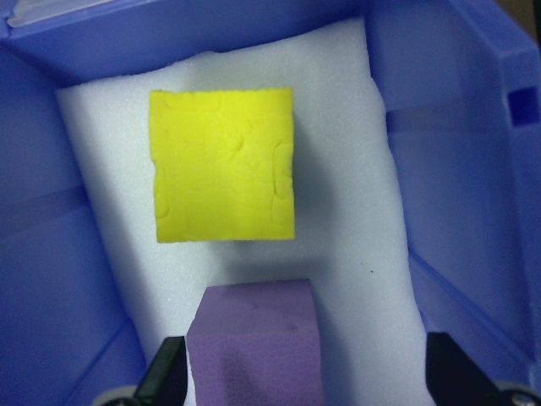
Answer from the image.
- How much is the width of the bumpy yellow block at pixel (222, 144)? No need to be exact. Don't use digits.
- fifty-five millimetres
- what is distance of the bumpy yellow block at pixel (222, 144) to the camera
No need to be exact. Don't use digits.
- one hundred fifty-seven millimetres
- Need depth of the purple block at pixel (252, 338) from the camera. No need to be exact. Don't use digits.
- one hundred seventy-five millimetres
- Give an estimate of the distance between the bumpy yellow block at pixel (222, 144) and the purple block at pixel (252, 338). No need to be exact. Don't use digits.
- eighty-seven millimetres
